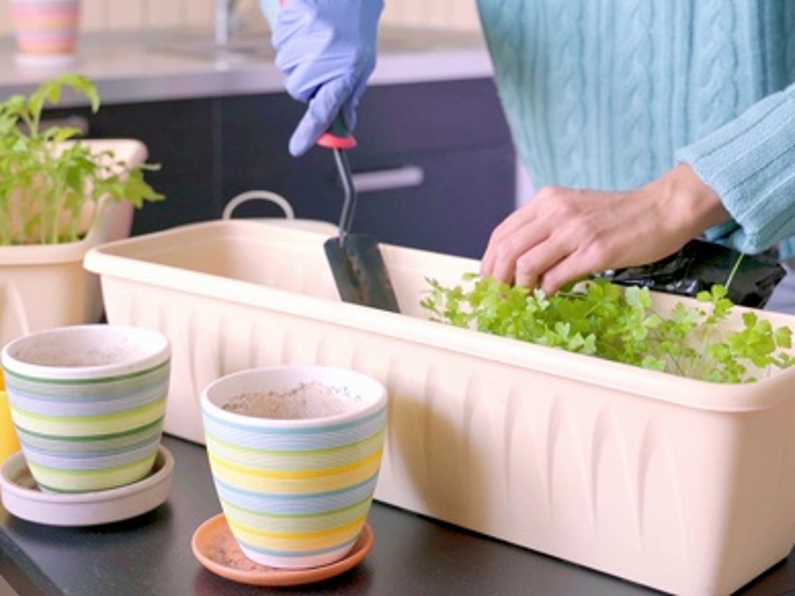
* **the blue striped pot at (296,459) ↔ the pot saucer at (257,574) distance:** 0.09 metres
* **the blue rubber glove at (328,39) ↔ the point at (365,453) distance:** 0.48 metres
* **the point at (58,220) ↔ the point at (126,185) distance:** 0.06 metres
